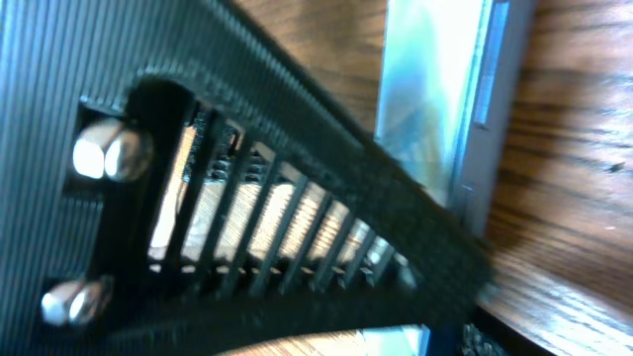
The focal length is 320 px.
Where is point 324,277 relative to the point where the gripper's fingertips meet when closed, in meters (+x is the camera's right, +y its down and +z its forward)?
(0.002, -0.018, -0.041)

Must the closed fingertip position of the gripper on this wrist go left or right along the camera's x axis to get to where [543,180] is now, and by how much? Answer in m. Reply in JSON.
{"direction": "right", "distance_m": 0.069}

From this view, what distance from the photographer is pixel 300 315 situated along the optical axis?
0.167 feet

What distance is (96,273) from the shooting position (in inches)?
1.64

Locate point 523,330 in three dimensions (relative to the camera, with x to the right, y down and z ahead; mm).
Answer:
(70, 51, 106)

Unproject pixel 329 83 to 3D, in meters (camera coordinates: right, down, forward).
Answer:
(0.008, -0.045, 0.155)

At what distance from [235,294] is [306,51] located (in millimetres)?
141

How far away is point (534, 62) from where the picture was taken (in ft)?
0.300

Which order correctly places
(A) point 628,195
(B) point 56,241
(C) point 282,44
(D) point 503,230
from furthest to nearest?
1. (C) point 282,44
2. (D) point 503,230
3. (A) point 628,195
4. (B) point 56,241

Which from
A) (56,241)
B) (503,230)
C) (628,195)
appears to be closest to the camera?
(56,241)

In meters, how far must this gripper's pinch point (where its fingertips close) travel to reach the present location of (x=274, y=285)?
0.045

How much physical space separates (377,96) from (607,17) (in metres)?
0.073

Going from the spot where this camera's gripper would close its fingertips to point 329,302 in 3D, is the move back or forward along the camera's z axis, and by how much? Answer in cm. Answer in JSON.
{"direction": "back", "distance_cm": 4.2}

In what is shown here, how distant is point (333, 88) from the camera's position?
0.154 metres

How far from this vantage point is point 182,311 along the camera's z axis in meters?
0.049

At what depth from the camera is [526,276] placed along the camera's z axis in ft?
0.336

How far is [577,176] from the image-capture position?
8.8 centimetres

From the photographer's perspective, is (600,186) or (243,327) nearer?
(243,327)

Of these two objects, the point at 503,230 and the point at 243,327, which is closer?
the point at 243,327

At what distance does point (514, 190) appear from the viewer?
101mm

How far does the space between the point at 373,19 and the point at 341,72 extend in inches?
1.05

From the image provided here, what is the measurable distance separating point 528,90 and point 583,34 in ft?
0.057

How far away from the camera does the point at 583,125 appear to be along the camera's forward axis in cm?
8.5

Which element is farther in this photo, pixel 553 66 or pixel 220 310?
pixel 553 66

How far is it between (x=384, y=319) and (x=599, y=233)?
7.4 cm

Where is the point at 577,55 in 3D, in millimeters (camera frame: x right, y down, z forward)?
(70, -32, 84)
